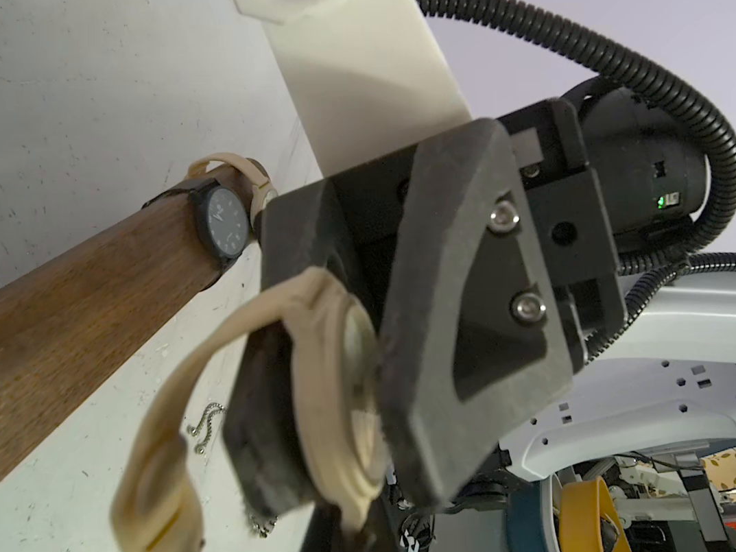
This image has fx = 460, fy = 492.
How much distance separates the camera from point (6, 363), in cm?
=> About 15.5 cm from the camera.
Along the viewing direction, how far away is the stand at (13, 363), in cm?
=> The stand at (13, 363) sits about 15.7 cm away.
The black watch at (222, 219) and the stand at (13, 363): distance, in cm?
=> Roughly 12.9 cm in a straight line.
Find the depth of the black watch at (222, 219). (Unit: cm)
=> About 26.5 cm.
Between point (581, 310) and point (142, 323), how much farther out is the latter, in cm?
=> by 7.4 cm
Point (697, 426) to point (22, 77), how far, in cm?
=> I get 52.2 cm.
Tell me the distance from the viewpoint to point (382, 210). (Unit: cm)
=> It's roughly 12.9 cm from the lens.
